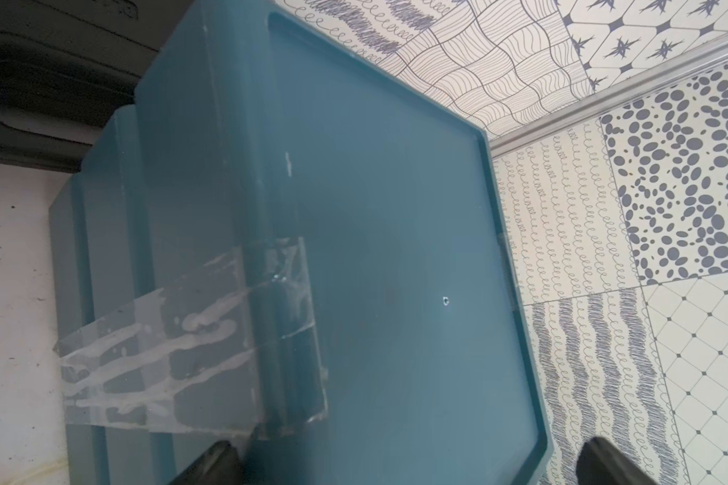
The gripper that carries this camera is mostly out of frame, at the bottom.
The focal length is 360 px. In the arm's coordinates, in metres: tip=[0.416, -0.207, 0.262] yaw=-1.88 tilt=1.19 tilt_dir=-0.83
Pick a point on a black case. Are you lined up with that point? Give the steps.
Black case: at (39, 31)
Where the gripper would land if lowered vertically: (359, 459)
Offset right in the picture ≈ -0.117 m
Offset up in the picture ≈ 0.192 m
Picture right, in the arm's axes = (cos(yaw), sin(yaw)) = (cos(-1.88), sin(-1.88)) = (-0.304, -0.953)
Picture up, in the arm's axes = (-sin(yaw), cos(yaw)) = (0.953, -0.304)
Move = offset right · picture right + offset up · picture up = -0.117 · (-0.304, -0.953) + 0.192 · (0.953, -0.304) = (0.219, 0.053) m
Target = tip + move = (0.416, -0.207) + (0.219, 0.053) = (0.635, -0.154) m
Length of the move = √(0.219² + 0.053²) = 0.225 m
Lined up (within 0.02 m)? 0.225 ≥ 0.02, so no
